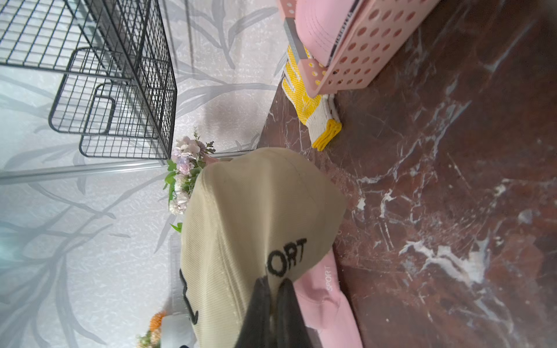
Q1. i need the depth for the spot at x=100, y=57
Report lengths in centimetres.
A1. Roughly 38.1cm from the viewpoint.

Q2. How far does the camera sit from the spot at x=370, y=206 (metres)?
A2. Approximately 0.291m.

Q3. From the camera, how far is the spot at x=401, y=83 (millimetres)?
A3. 225mm.

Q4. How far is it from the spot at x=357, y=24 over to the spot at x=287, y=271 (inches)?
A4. It's about 7.7in.

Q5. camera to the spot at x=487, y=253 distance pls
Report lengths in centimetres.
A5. Estimated at 17.1cm.

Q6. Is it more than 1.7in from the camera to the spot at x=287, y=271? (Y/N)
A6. Y

